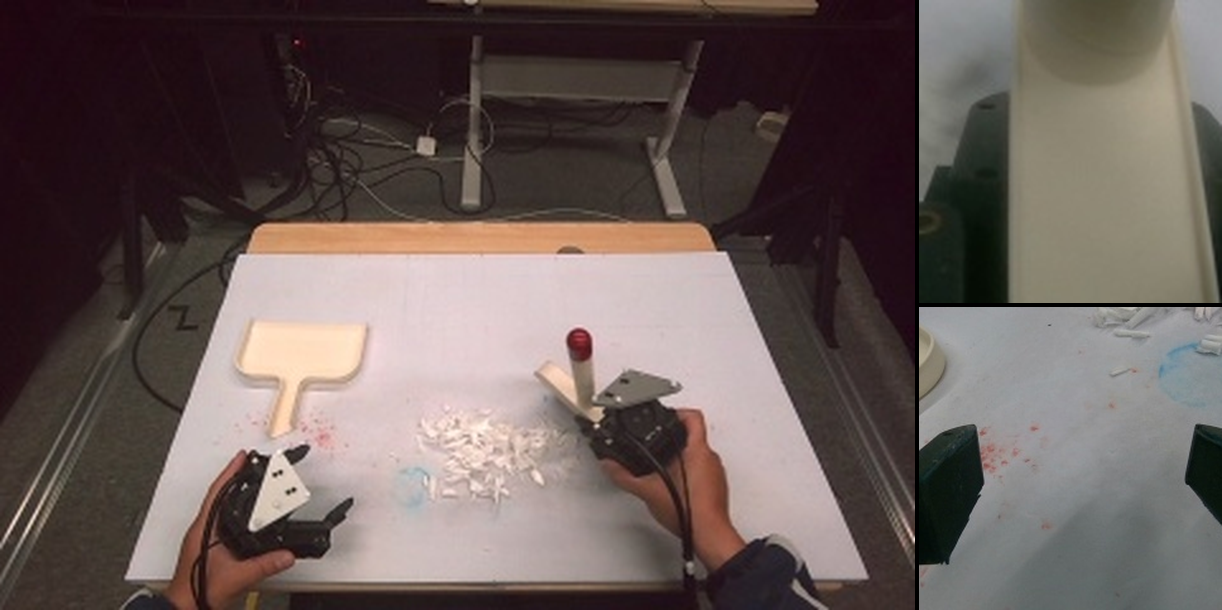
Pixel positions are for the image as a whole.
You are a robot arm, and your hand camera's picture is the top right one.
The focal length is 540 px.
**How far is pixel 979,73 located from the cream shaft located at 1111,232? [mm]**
106 mm

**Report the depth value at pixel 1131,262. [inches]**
2.9 in

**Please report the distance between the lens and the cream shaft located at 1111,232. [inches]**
3.0 in

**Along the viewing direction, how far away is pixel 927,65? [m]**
0.167 m

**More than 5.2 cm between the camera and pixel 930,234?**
yes

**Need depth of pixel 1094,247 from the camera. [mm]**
75 mm

